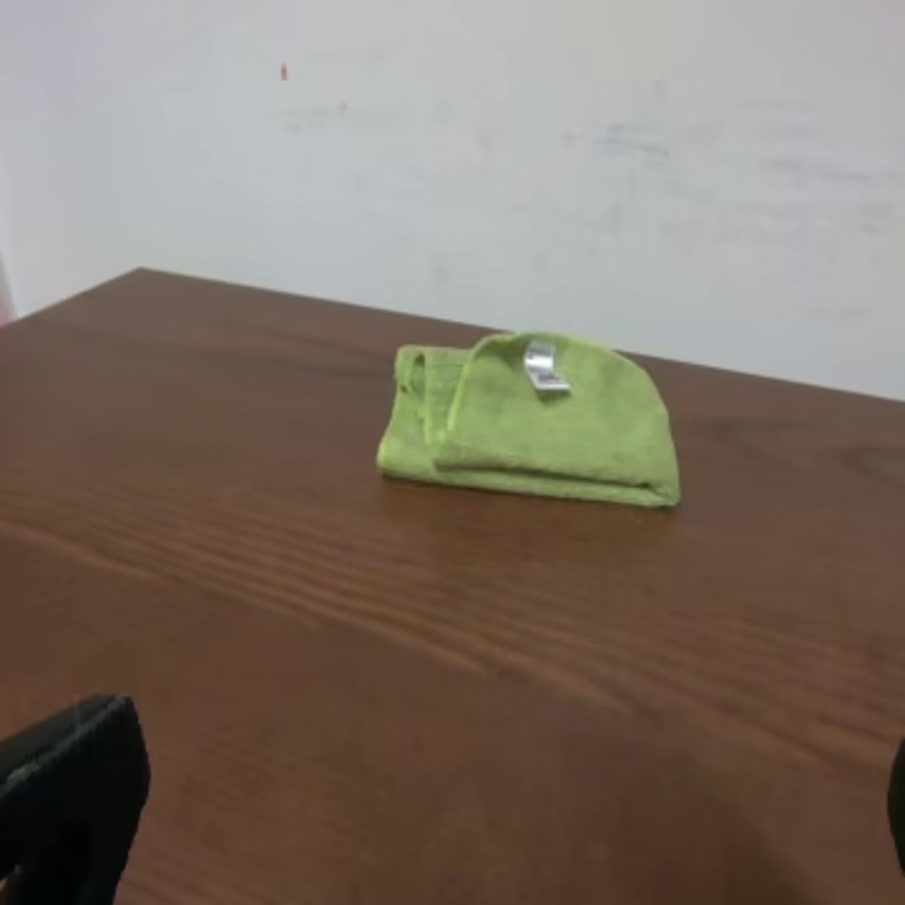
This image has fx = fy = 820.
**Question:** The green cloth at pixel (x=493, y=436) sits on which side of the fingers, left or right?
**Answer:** With the gripper as reference, the green cloth sits to the left.

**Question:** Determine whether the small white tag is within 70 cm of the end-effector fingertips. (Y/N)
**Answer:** Y

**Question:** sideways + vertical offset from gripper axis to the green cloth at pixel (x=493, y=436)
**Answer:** The alignment correction needed for the green cloth at pixel (x=493, y=436) in the gripper's own frame is 1.2 cm left and 12.0 cm down.

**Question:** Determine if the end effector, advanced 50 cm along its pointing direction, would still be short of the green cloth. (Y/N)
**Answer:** N

